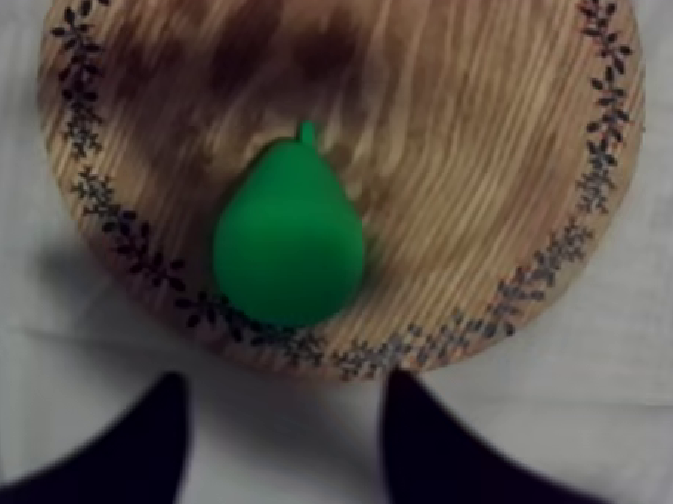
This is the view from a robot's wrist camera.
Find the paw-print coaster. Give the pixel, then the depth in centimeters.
Not visible.
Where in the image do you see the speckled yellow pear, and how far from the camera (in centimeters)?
No speckled yellow pear visible.
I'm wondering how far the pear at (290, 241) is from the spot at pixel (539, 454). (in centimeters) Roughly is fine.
20 centimeters.
